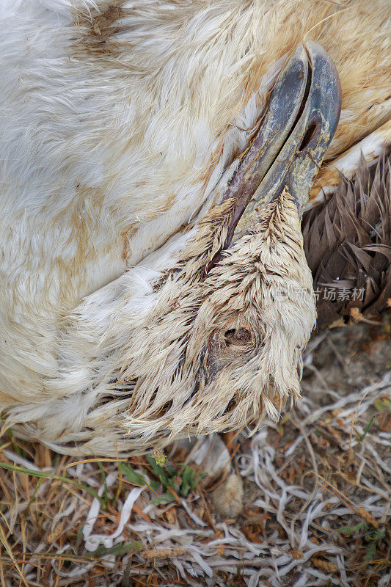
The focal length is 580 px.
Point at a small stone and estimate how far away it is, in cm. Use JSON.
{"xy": [229, 497], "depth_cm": 19.7}
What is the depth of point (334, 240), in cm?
18.5
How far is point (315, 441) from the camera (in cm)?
20.4
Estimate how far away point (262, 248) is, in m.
0.161
